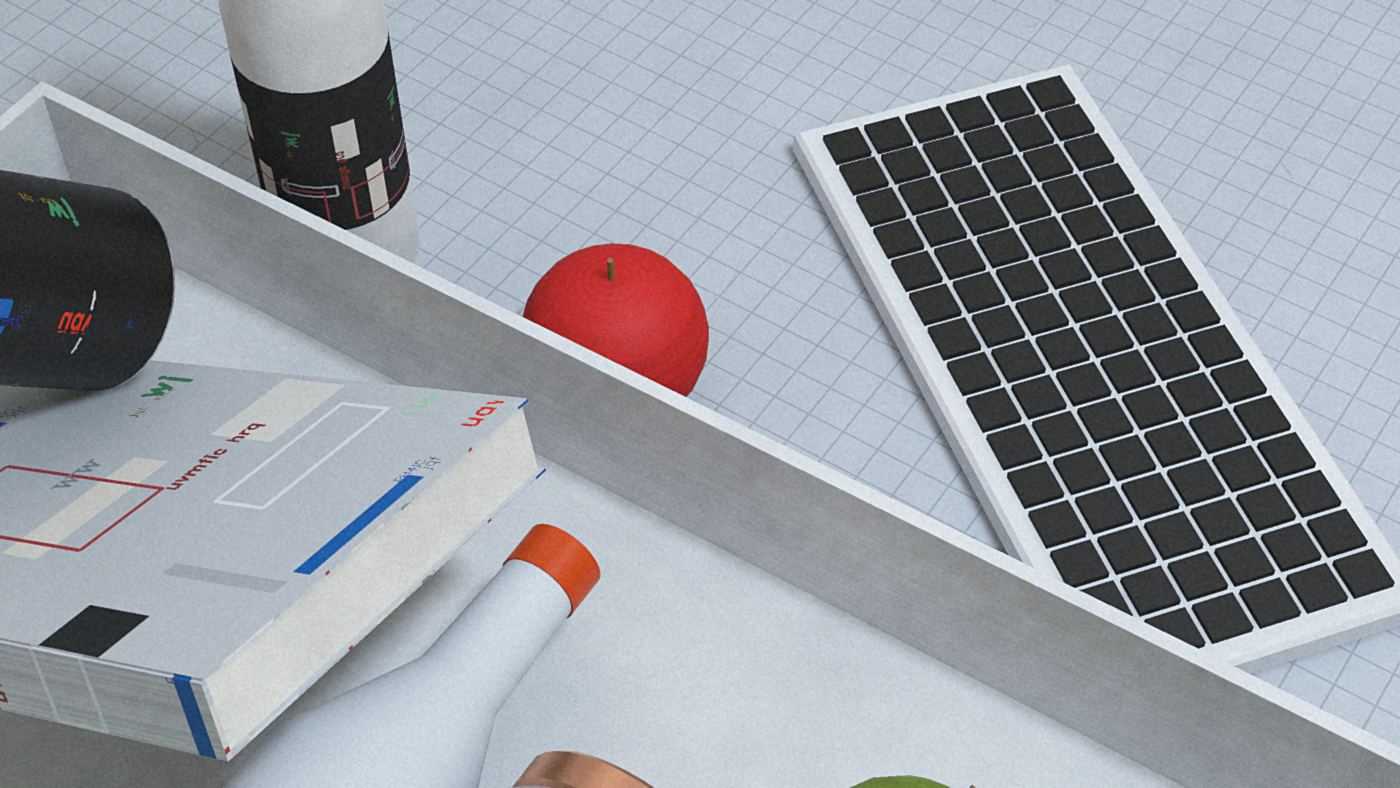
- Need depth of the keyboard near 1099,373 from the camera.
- 85.2 cm
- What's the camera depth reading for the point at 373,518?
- 67.0 cm
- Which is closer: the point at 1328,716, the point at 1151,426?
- the point at 1328,716
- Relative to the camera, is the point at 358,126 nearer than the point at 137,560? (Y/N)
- N
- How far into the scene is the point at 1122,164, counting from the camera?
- 92.7 cm
